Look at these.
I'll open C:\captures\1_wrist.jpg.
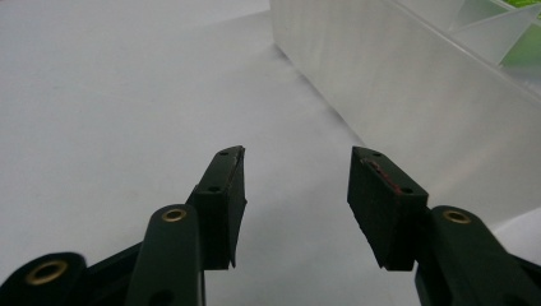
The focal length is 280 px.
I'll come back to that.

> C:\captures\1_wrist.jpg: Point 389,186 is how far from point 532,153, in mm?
59
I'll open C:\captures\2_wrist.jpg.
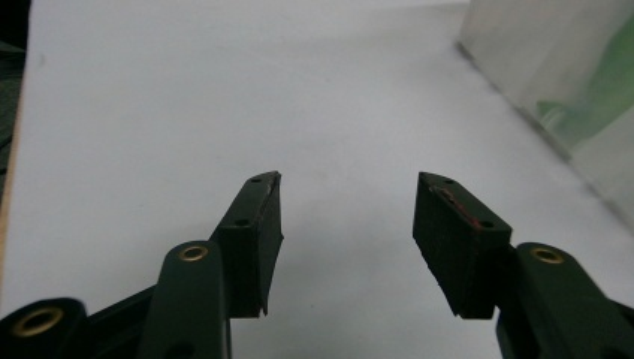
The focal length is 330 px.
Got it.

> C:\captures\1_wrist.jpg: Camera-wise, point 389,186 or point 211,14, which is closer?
point 389,186
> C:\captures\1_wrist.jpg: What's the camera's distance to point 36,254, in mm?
145
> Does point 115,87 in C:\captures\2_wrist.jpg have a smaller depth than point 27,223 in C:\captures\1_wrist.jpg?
no
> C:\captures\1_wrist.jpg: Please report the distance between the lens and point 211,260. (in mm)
78
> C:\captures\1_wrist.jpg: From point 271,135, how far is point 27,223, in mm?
152
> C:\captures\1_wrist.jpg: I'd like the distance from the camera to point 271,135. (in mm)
192
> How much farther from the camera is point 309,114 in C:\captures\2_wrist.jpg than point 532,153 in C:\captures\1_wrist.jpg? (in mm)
107
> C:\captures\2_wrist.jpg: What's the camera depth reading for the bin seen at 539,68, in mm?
194
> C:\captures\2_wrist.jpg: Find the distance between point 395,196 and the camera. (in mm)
173
